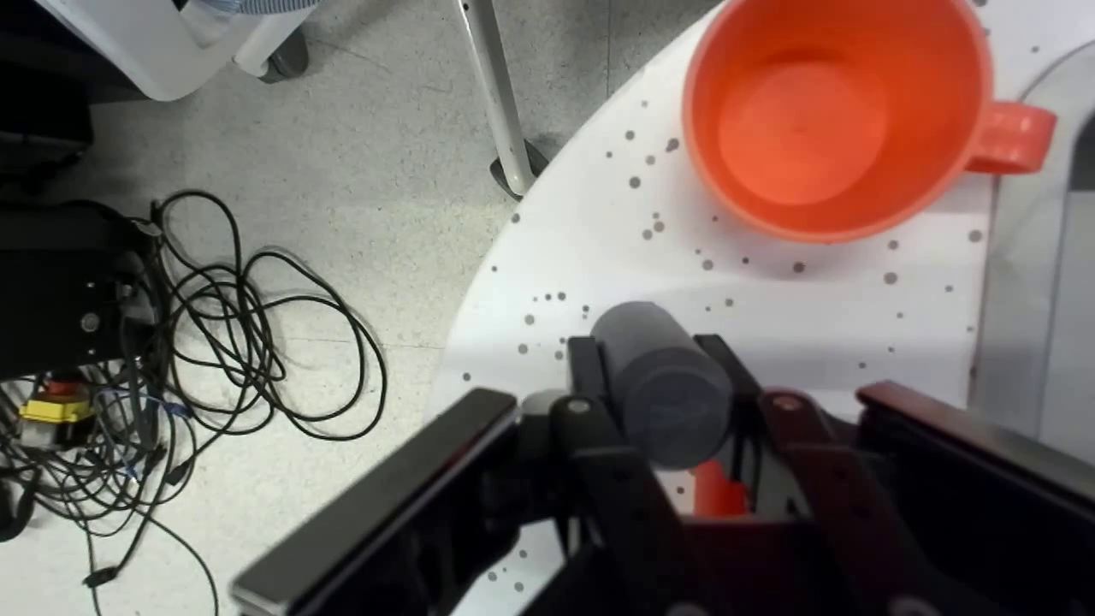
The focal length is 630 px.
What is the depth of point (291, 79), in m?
0.828
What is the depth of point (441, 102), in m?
0.771
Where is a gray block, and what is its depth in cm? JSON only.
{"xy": [676, 403], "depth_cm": 13.2}
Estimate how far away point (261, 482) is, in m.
0.939
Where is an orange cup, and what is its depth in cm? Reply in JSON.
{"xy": [813, 120], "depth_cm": 16.4}
